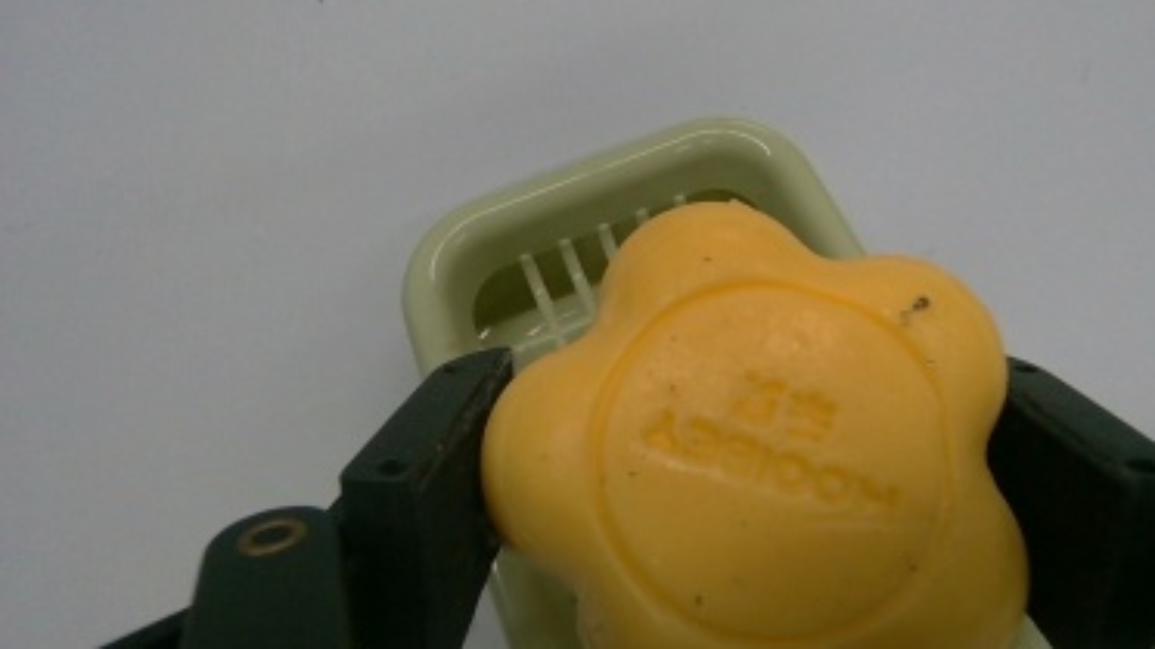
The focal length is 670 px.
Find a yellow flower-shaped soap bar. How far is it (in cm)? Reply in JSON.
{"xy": [737, 476], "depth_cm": 6.7}
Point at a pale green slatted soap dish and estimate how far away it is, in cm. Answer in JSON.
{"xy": [510, 262], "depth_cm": 13.8}
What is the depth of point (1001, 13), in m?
0.185
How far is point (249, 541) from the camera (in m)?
0.064
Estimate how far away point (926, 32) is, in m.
0.183
